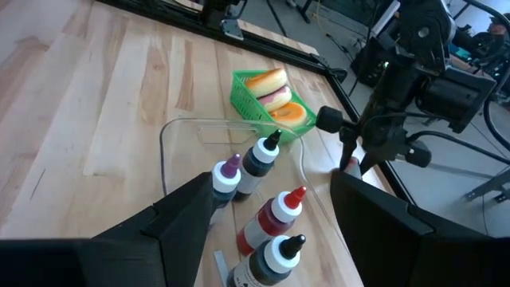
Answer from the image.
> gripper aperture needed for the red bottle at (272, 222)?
3.3 cm
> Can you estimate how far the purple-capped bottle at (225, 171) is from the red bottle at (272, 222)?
7.0 cm
